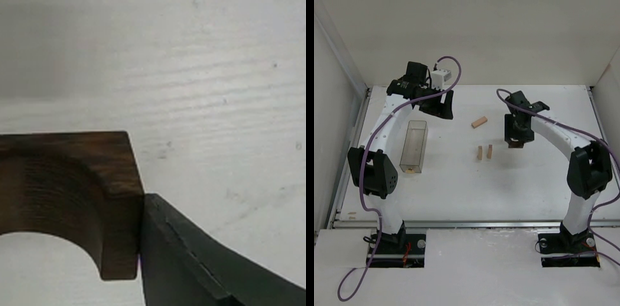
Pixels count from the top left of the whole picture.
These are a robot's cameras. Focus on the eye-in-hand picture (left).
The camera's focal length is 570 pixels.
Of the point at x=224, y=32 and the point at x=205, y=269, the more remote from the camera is the point at x=224, y=32.
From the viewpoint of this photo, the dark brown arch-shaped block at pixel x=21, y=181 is 0.149 m away.
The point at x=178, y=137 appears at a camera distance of 0.217 m.
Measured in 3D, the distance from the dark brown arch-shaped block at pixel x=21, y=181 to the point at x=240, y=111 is 0.097 m.
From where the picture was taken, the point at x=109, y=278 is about 0.152 m away.
